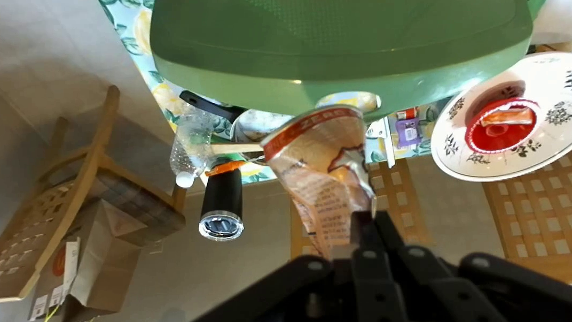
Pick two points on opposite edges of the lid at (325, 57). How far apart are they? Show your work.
Actual size ≈ 25.9 cm
Edges: (153, 57), (522, 57)
Apparent size = 522 − 153 = 369 px
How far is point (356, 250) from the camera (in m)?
0.13
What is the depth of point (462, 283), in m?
0.10
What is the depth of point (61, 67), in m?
1.59
